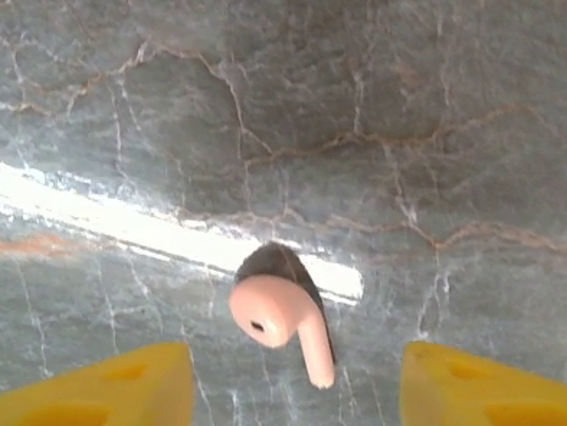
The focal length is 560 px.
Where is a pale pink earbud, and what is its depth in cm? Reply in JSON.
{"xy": [274, 310], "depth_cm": 11.6}
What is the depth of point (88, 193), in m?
0.121
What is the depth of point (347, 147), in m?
0.115
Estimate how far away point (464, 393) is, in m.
0.071
